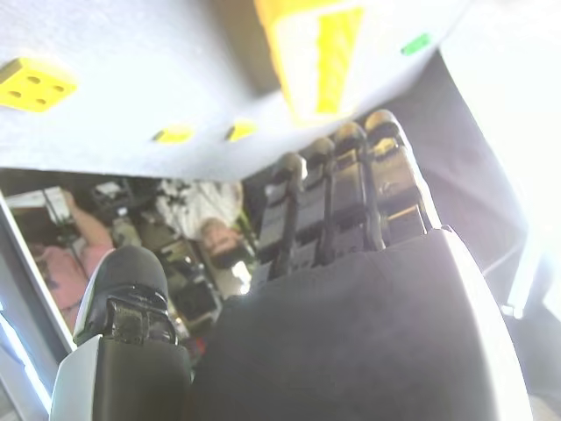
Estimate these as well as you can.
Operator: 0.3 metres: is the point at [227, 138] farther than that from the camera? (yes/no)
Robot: yes
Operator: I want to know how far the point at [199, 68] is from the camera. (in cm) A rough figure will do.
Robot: 26
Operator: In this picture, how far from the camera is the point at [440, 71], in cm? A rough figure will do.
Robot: 55
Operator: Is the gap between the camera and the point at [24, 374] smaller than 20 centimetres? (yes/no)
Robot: no
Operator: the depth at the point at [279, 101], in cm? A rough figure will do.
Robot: 41
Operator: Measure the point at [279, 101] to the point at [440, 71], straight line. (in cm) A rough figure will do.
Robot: 35
